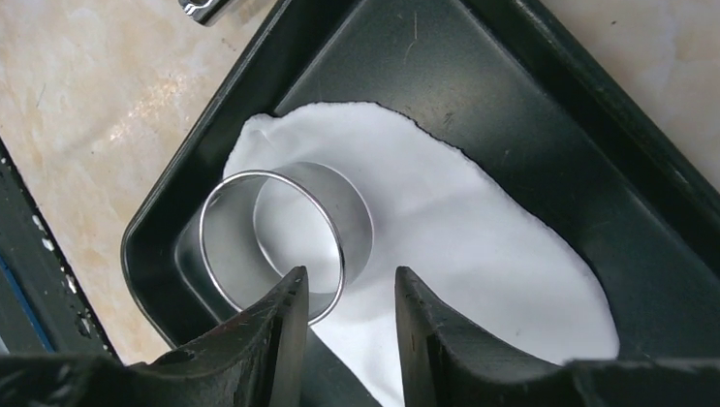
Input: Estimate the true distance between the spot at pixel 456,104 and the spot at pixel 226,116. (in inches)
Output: 3.9 in
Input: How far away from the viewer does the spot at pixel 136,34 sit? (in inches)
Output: 8.6 in
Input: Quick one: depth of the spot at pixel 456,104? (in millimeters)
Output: 167 mm
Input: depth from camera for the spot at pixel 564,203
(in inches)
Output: 6.3 in
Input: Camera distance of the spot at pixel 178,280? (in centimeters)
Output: 24.9 cm
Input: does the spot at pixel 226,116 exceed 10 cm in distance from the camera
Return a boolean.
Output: true
